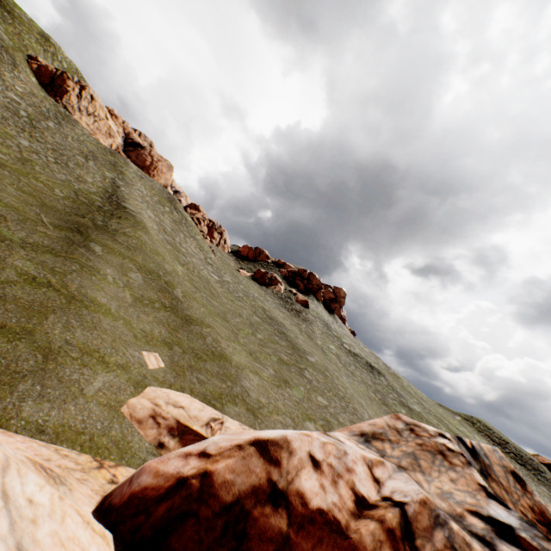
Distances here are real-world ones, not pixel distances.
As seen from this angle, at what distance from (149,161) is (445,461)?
5655 centimetres

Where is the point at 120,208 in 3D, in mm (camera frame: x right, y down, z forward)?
(-13652, -5862, 24203)

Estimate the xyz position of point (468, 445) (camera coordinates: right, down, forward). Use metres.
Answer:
(6.84, 6.02, 9.75)

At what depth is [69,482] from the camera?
4539mm

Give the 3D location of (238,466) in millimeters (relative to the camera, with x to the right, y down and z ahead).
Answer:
(-650, 3310, 4781)

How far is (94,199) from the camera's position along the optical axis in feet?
75.4

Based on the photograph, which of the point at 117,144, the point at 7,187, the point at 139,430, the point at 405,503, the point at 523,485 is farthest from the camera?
the point at 117,144

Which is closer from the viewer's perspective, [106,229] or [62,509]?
[62,509]

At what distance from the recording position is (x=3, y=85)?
29.1 m

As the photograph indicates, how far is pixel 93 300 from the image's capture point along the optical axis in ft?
39.9

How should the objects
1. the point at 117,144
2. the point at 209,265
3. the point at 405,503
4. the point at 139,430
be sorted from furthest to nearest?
the point at 117,144, the point at 209,265, the point at 139,430, the point at 405,503

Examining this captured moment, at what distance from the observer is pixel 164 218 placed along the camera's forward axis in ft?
115

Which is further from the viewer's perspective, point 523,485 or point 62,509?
point 523,485

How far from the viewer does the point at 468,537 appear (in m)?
5.63

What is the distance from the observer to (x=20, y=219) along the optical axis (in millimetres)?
13992

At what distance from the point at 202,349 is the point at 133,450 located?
7747 millimetres

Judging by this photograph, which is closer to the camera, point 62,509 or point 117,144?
point 62,509

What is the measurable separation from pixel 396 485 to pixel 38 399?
30.9 feet

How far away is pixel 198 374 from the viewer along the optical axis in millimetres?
13656

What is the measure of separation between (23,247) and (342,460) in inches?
595

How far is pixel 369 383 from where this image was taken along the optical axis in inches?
1490

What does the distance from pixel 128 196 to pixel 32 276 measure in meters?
21.9

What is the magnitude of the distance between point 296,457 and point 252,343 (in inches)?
701
